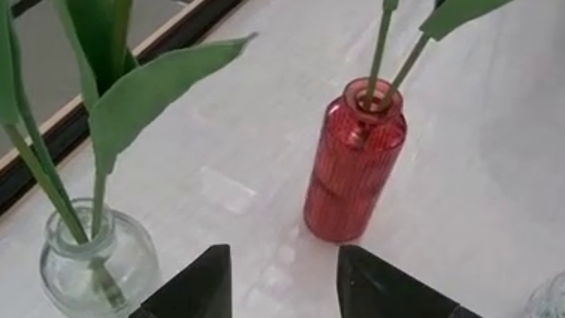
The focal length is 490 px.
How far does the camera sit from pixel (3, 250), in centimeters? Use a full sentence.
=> Pixel (3, 250) is at a depth of 35.2cm.
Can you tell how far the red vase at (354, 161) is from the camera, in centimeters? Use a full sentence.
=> Measured from the camera, the red vase at (354, 161) is 30.3cm away.
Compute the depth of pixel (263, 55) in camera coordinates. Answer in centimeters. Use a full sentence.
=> The distance between the lens and pixel (263, 55) is 50.5cm.
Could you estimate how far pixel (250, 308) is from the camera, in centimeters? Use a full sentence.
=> Along the camera's viewing axis, pixel (250, 308) is 34.3cm out.
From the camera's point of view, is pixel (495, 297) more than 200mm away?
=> yep
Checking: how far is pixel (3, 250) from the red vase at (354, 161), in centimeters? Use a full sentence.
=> Pixel (3, 250) and the red vase at (354, 161) sit about 27.2cm from each other.
